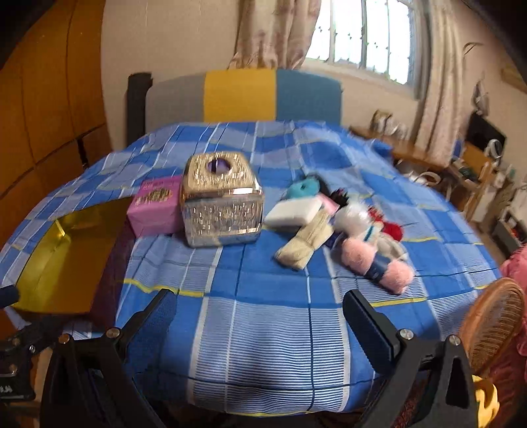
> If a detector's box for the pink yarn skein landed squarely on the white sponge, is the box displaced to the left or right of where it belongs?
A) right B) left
B
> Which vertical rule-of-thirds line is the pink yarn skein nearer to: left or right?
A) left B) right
B
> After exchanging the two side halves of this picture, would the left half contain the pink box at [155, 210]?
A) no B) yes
A
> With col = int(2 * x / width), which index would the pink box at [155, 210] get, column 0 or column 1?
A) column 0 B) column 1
A
